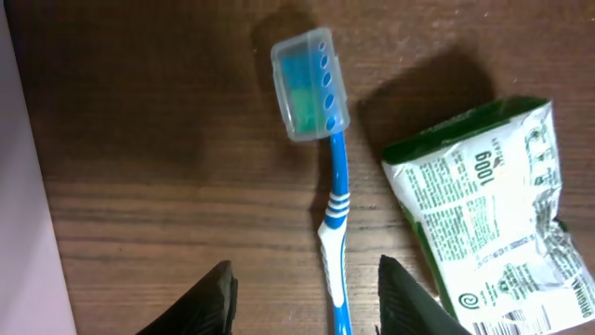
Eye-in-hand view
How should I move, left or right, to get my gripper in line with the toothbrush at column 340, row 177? right
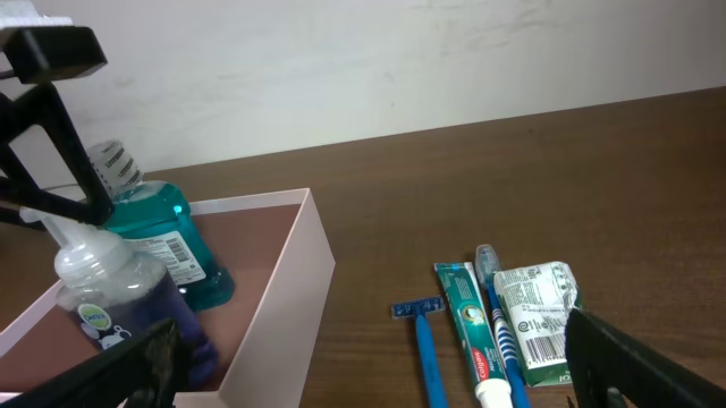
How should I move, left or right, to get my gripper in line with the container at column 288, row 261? left
